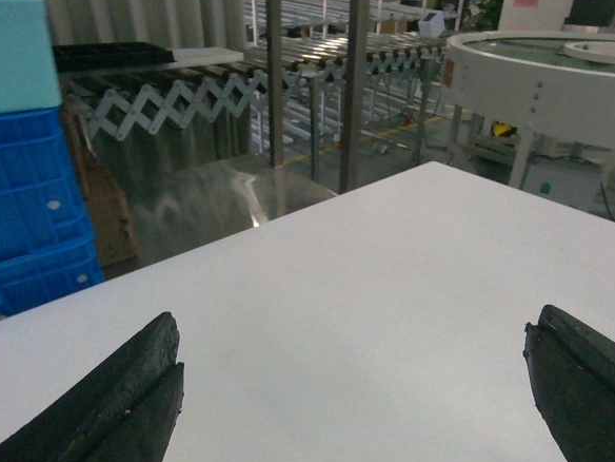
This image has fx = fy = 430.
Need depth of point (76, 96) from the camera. 1.313 meters
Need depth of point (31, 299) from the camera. 0.535 meters
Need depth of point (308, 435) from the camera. 0.365 meters
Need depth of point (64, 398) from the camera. 0.076 meters
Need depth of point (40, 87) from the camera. 0.451 meters
